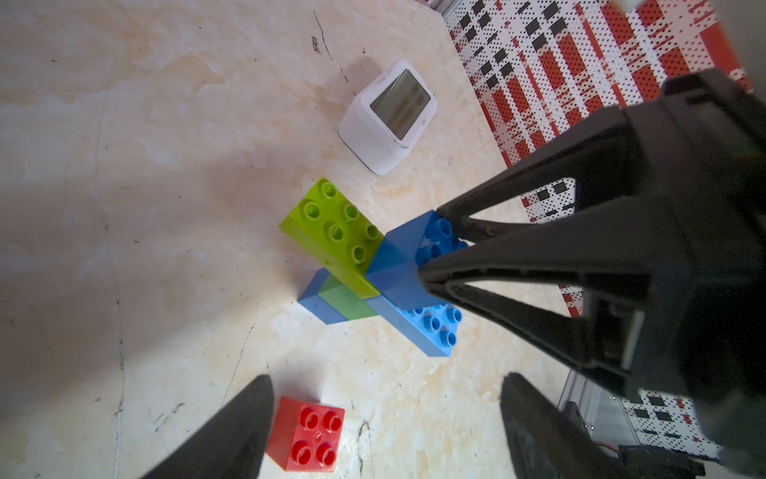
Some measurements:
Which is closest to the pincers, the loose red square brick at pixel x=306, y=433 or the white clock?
loose red square brick

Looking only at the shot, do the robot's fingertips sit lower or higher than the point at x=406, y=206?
lower

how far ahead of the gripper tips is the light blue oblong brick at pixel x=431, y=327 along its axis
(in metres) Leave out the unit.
0.058

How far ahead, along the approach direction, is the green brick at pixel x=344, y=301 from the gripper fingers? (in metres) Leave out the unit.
0.082

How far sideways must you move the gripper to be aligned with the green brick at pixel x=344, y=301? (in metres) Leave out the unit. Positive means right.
-0.029

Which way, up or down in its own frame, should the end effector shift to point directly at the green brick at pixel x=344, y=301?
down

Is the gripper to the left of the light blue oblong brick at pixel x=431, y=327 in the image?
yep

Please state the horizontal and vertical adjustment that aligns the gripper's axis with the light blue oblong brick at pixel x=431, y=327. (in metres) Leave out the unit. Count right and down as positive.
0.027, 0.030

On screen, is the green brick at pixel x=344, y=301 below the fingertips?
nope

